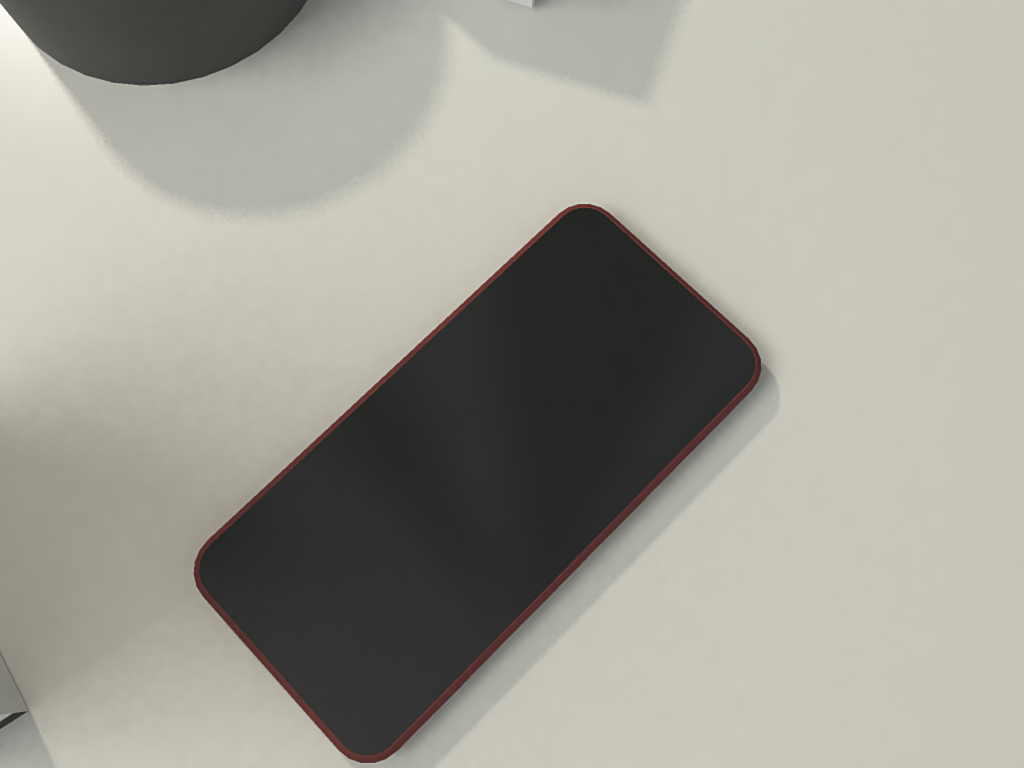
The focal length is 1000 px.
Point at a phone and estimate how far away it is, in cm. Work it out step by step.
Pixel: (474, 479)
Endpoints: (272, 675), (675, 272)
Size in the image = √((675 - 272)² + (675 - 272)²) = 570 px
True size ≈ 15.4 cm
Distance from the camera = focal length × true size / size in the image = 1000 × 15.4 / 570 = 27.0 cm
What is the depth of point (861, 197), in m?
0.297
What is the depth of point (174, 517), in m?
0.277
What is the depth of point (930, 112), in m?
0.304
